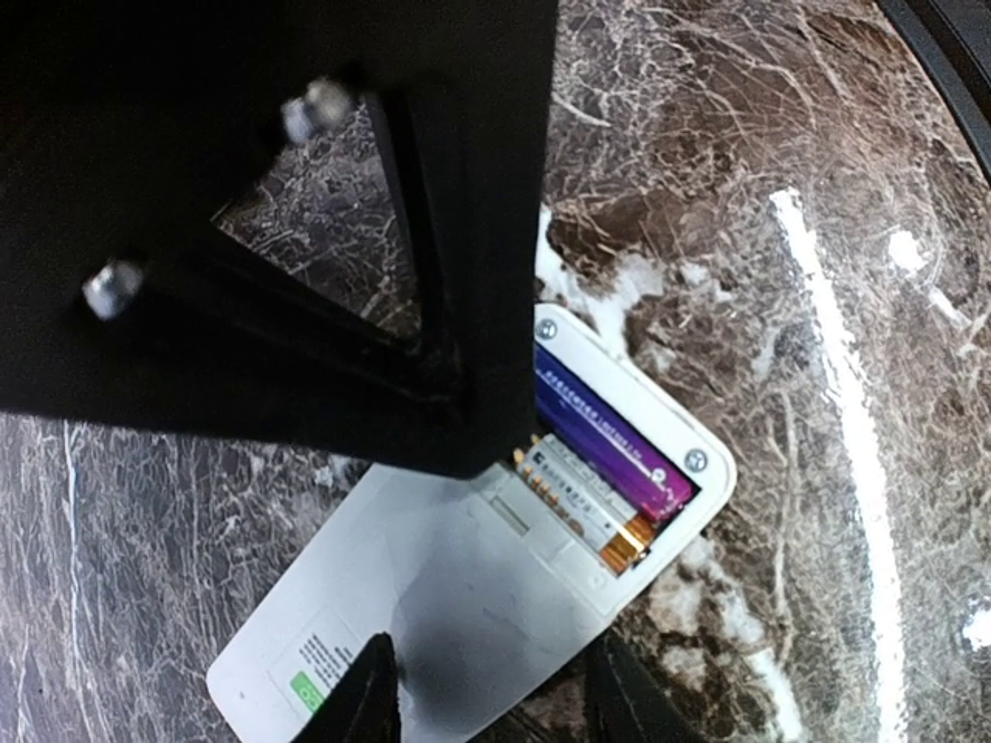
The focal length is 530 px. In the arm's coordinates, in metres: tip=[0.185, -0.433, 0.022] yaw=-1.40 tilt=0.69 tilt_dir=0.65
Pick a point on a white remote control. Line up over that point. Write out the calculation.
White remote control: at (449, 604)
Where the gripper would land: (495, 654)
Error right in the image ~ -0.007 m
Error up in the image ~ 0.011 m
Image right, in the arm's axes = (cos(yaw), sin(yaw)) = (cos(-1.40), sin(-1.40)) = (0.170, -0.985)
Image up, in the arm's axes = (-sin(yaw), cos(yaw)) = (0.985, 0.170)
Move = error right * image right + error up * image up = -0.007 * (0.170, -0.985) + 0.011 * (0.985, 0.170) = (0.010, 0.009) m
Goal = tip + move = (0.185, -0.433) + (0.010, 0.009) = (0.195, -0.424) m
Length of the move = sqrt(0.010**2 + 0.009**2) = 0.013 m
Lined up already (within 0.02 m)? 0.013 < 0.02, so yes
